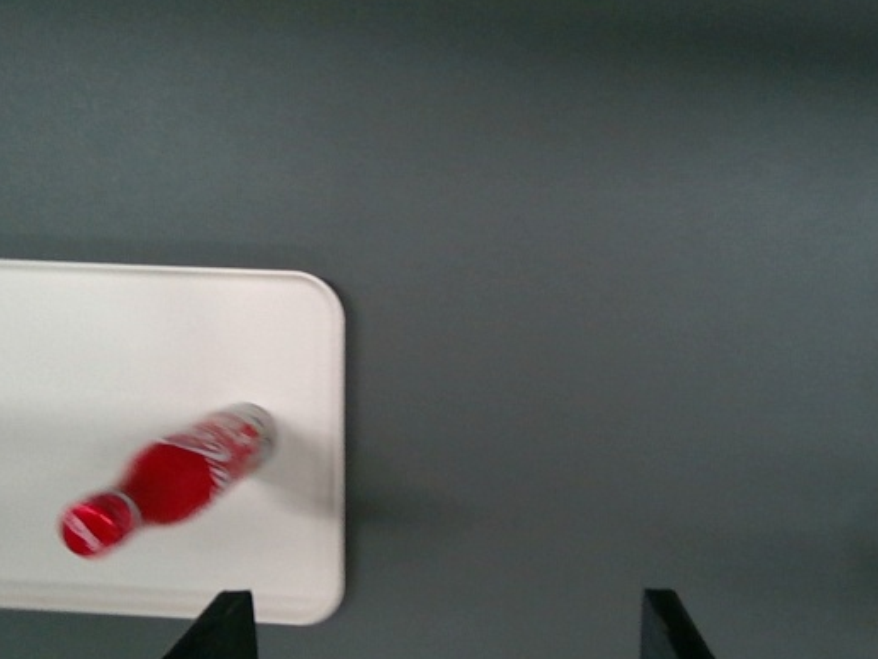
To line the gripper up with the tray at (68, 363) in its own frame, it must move 2.1 centimeters up.
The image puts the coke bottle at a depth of 37.0 centimeters.
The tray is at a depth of 48.5 centimeters.
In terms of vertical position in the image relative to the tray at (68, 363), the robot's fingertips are further down.
